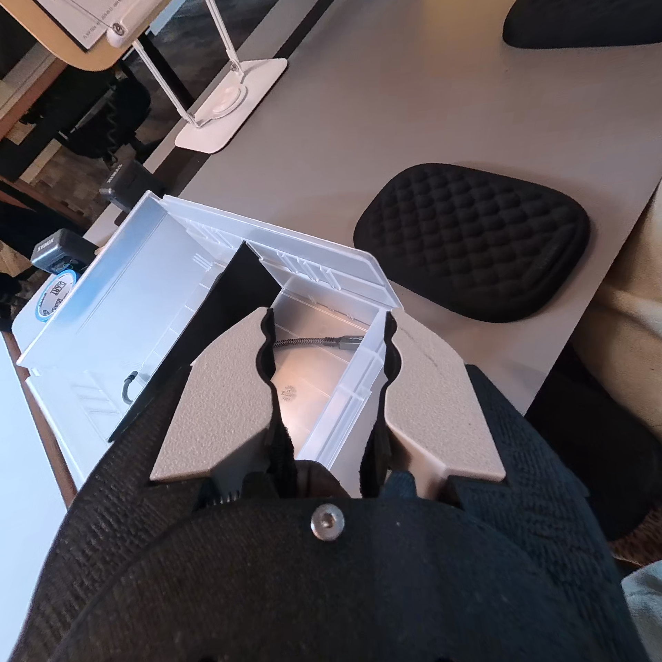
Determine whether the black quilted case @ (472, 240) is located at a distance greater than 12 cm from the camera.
yes
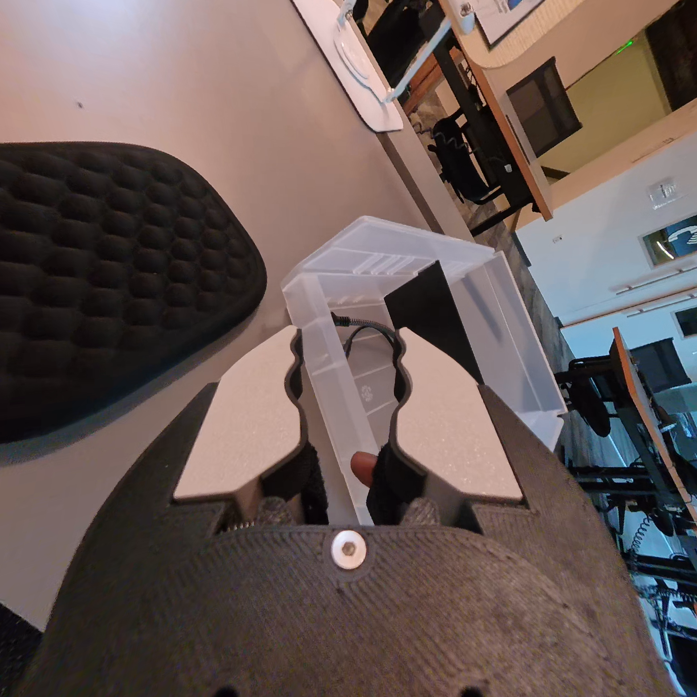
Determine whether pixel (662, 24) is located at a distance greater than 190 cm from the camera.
yes
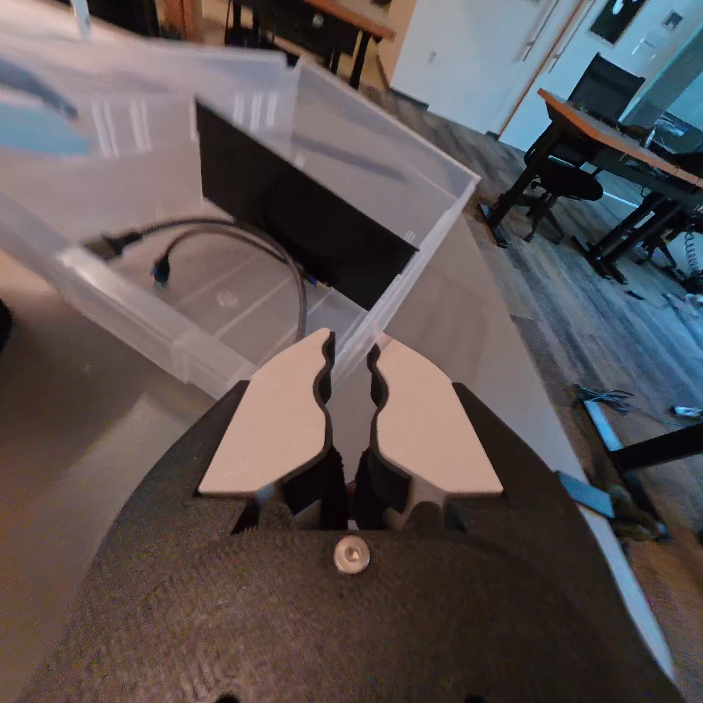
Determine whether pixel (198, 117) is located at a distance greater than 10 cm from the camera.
yes
